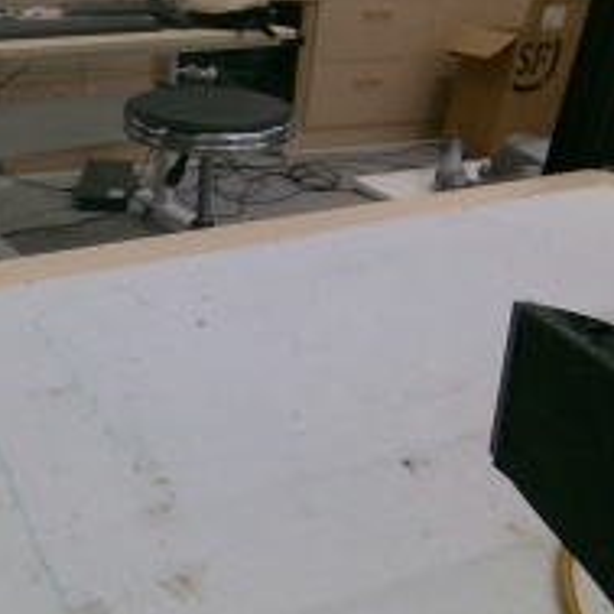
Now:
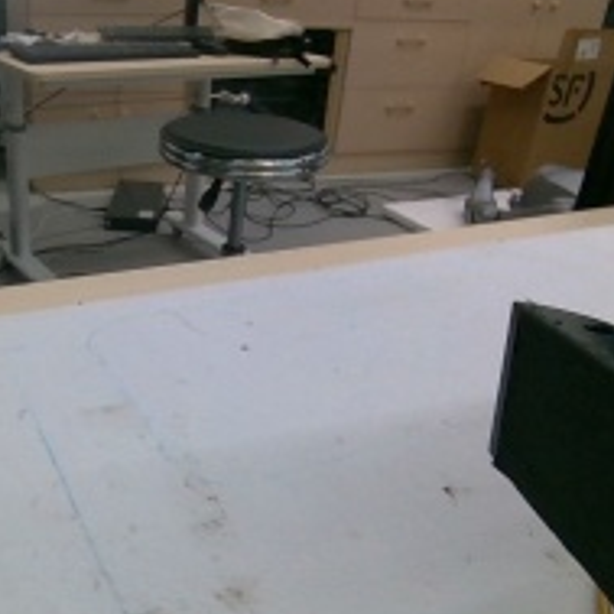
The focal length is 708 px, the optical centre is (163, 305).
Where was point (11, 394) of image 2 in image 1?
out of view
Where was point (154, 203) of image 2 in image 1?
[124, 181]
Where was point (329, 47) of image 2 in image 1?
[296, 19]
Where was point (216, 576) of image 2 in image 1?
[163, 563]
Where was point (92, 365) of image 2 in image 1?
[40, 346]
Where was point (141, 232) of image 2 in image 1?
[111, 212]
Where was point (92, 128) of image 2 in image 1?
[57, 106]
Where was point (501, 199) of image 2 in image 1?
[471, 170]
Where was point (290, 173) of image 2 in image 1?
[257, 147]
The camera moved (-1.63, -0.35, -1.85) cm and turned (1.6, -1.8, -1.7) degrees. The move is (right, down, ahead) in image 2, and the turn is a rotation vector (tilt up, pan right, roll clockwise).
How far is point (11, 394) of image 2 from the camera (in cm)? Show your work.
Same point in image 1: out of view, so can't triangulate
Depth ~ 40.1 cm
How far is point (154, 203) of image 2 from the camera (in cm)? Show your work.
Same point in image 1: (124, 181)
Lens distortion: small
Corrected for the turn = (124, 181) rotated by (-1.6, 1.8, 1.7) degrees = (150, 201)
Disparity in x = 150 - 154 = -4 px, too small to triangulate
Depth ~ 256.3 cm
